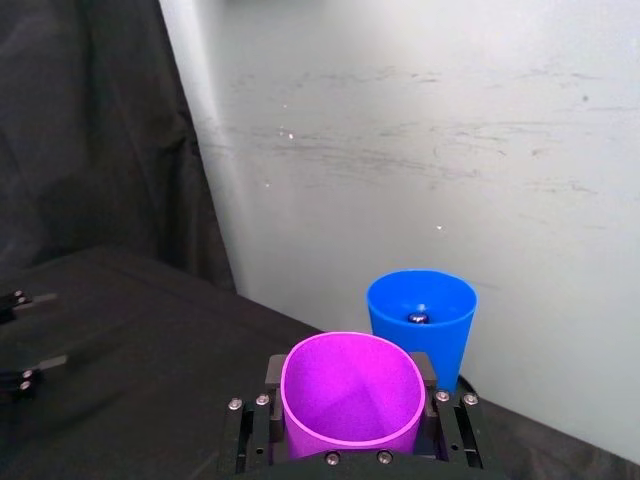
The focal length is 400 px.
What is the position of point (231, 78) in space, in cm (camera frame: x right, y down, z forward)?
(-19.0, -35.0, 84.8)

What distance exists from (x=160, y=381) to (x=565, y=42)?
0.622 m

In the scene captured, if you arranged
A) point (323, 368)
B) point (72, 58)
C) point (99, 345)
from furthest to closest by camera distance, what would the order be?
point (72, 58) → point (99, 345) → point (323, 368)

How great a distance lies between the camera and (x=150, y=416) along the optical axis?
384mm

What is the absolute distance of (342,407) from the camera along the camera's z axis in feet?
0.553

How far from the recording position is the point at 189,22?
86.3 cm

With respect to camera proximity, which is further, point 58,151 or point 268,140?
point 268,140

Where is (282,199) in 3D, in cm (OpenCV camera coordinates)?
(-8.2, -9.2, 88.2)

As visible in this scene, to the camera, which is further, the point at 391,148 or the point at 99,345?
the point at 391,148

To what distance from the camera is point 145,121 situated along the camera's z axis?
804 millimetres

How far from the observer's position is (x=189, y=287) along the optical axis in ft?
2.044

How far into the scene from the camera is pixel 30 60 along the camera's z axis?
65.4 centimetres

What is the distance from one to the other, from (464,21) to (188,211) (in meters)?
0.678

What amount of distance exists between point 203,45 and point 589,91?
2.441ft

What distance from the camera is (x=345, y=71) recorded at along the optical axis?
0.674 m

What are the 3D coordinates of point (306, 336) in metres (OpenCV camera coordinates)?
(-0.016, 0.119, 0.488)

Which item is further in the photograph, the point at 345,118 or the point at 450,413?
the point at 345,118

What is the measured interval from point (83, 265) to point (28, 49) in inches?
14.77

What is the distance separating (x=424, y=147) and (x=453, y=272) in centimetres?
22.2

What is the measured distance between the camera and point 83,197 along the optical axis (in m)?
0.754

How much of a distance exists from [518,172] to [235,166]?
24.54 inches

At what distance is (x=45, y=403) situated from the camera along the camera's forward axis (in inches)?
16.06

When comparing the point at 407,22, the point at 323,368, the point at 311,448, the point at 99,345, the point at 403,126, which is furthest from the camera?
the point at 403,126
